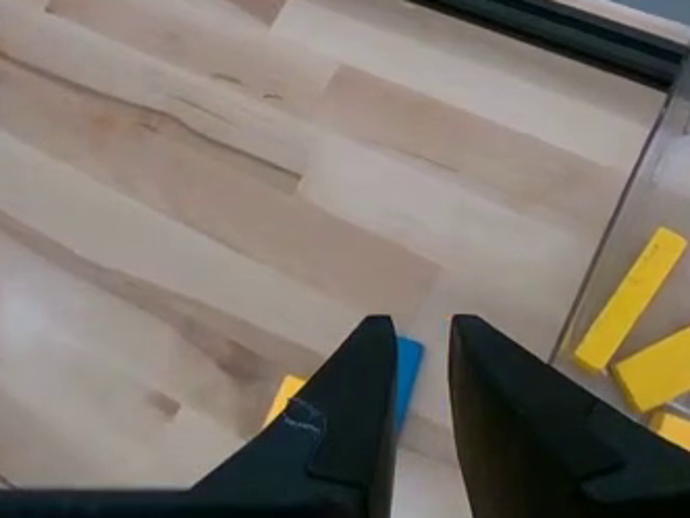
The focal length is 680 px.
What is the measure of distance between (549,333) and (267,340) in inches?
5.98

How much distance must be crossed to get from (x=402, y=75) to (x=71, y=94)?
21.9cm

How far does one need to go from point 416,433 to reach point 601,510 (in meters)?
0.30

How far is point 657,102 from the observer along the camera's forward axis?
1.182ft

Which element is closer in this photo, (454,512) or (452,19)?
(454,512)

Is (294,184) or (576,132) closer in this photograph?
(576,132)

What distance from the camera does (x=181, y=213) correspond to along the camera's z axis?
0.41 metres

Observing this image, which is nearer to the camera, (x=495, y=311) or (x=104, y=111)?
(x=495, y=311)

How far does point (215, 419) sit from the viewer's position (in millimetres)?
374

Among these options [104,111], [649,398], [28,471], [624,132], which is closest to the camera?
[649,398]

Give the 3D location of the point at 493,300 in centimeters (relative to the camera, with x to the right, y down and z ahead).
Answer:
(7.9, 2.2, 35.6)

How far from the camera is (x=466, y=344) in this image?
94 mm

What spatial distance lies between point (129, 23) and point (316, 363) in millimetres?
261

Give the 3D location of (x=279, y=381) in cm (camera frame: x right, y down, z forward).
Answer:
(-3.5, 6.6, 37.1)

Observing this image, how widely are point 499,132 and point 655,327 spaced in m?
0.13

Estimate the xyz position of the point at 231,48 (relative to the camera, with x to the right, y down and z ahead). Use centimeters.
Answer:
(-7.2, -13.4, 42.8)

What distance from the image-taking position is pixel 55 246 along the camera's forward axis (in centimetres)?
42.1

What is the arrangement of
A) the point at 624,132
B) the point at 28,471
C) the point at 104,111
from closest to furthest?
the point at 624,132, the point at 28,471, the point at 104,111

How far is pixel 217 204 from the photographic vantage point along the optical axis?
1.325 ft

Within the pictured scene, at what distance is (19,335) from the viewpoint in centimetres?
41.2

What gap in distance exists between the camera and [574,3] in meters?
0.37

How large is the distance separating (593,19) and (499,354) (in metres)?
0.33

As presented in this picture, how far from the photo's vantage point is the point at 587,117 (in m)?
0.37
